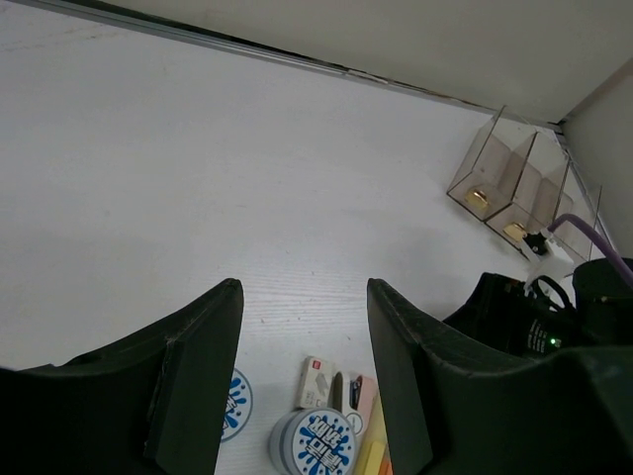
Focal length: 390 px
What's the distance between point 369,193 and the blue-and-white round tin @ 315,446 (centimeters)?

35.3 centimeters

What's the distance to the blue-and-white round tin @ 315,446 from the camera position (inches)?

12.9 inches

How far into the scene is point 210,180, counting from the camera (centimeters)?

48.1 centimeters

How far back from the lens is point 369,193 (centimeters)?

56.9 centimeters

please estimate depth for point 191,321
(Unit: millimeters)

99 millimeters

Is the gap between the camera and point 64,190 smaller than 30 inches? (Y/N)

Y

